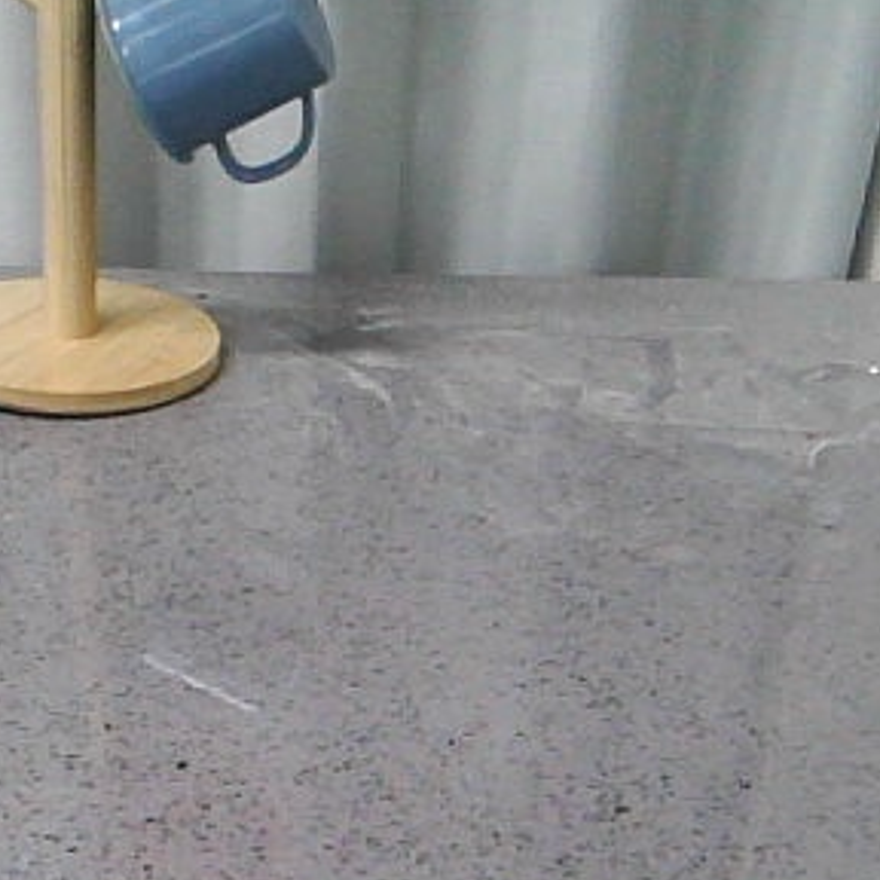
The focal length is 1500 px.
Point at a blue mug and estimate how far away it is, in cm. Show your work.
Pixel: (218, 35)
Edges: (133, 91), (325, 27)
Span in the image = √((325 − 133)² + (91 − 27)²) = 202 px
True span ≈ 7.4 cm
Depth = focal length × true span / span in the image = 1500 × 7.4 / 202 = 55.0 cm
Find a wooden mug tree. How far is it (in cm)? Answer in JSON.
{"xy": [68, 340], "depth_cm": 61.7}
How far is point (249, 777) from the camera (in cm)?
39.0
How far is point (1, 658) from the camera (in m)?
0.435
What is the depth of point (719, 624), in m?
0.464
